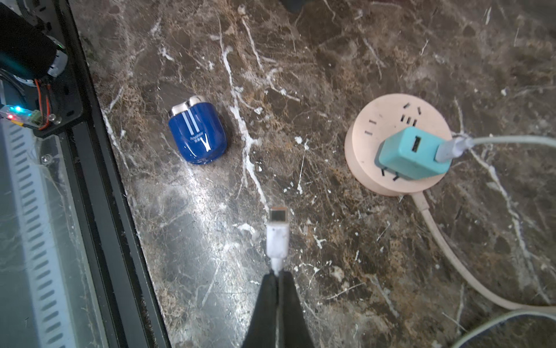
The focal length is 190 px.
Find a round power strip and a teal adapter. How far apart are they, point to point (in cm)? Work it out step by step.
Round power strip: at (392, 112), depth: about 20.8 cm
Teal adapter: at (406, 154), depth: about 15.3 cm
Gap across the image: about 5.1 cm
Depth gap = 20.8 - 15.3 = 5.5 cm
Distance = sqrt(gap across the image^2 + depth gap^2) = sqrt(5.1^2 + 5.5^2) = 7.5 cm
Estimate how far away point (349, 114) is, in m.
0.24
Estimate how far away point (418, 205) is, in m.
0.20
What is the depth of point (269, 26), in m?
0.27
